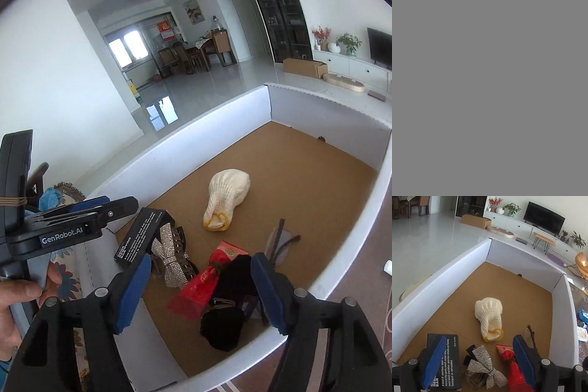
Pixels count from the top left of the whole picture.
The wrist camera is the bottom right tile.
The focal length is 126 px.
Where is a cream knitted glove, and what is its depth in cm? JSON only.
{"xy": [489, 320], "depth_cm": 26.7}
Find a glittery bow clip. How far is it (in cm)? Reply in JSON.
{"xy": [487, 367], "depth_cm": 18.7}
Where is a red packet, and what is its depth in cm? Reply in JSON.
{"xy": [515, 370], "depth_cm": 19.0}
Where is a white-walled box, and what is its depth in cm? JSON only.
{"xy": [432, 294], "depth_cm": 24.1}
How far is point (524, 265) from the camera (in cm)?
42.0
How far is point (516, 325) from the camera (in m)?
0.307
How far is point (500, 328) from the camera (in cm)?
25.9
